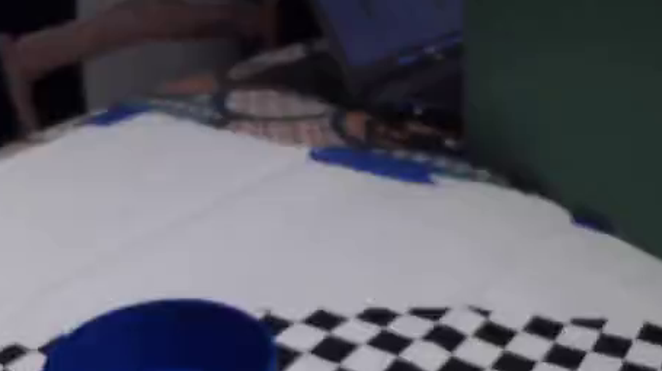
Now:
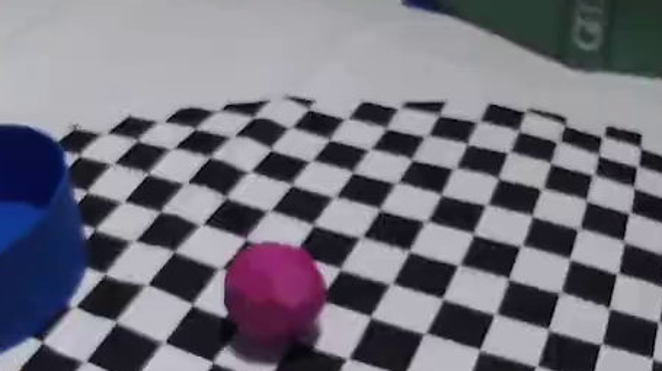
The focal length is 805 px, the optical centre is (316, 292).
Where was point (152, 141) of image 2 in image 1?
[343, 336]
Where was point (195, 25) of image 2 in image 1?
[380, 226]
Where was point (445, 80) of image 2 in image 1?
[607, 299]
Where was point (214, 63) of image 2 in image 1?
[399, 266]
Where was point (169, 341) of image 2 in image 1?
out of view
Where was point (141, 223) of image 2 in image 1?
out of view
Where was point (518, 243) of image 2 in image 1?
out of view
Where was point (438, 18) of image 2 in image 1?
[602, 236]
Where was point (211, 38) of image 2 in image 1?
[396, 241]
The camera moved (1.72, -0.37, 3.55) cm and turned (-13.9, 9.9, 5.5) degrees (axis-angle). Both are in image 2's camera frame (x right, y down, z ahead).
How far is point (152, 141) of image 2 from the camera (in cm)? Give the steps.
In image 1: (343, 336)
Lens distortion: too large to triangulate
Depth by eye ≈ 36.1 cm
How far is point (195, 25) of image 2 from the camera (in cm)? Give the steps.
In image 1: (380, 226)
Lens distortion: too large to triangulate
Depth by eye ≈ 46.3 cm
